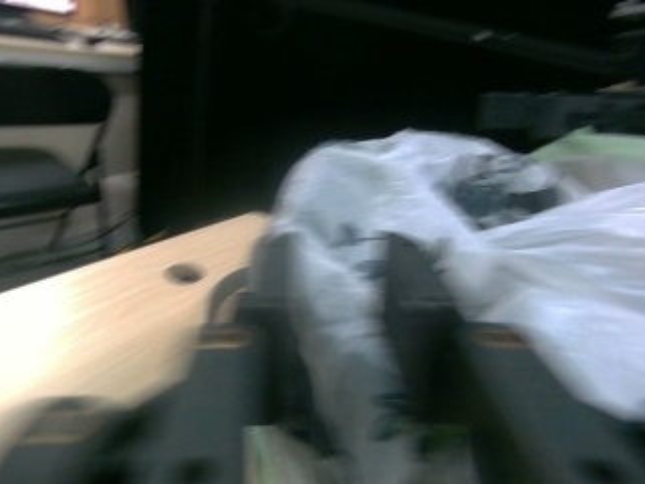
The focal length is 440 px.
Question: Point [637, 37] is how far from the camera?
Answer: 12.1 inches

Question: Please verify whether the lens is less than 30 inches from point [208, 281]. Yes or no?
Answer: yes

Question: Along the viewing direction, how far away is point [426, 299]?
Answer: 3.3 inches

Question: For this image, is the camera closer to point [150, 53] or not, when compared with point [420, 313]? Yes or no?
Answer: no

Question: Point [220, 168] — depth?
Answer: 66.2 inches

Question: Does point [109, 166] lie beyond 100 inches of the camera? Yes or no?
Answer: no

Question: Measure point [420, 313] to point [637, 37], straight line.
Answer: 13.1 inches

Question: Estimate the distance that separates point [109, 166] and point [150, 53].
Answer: 22.5 inches

